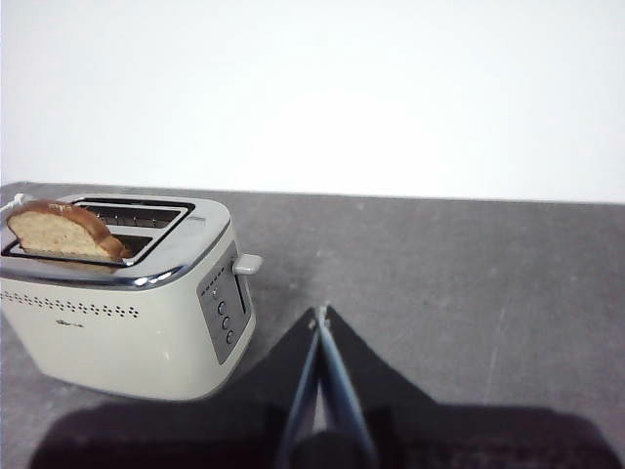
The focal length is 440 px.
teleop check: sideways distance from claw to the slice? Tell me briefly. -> From here, 23.1cm left.
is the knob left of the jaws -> Yep.
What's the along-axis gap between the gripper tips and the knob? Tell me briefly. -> The knob: 31.4cm.
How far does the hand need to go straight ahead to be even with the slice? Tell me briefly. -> 27.0cm forward.
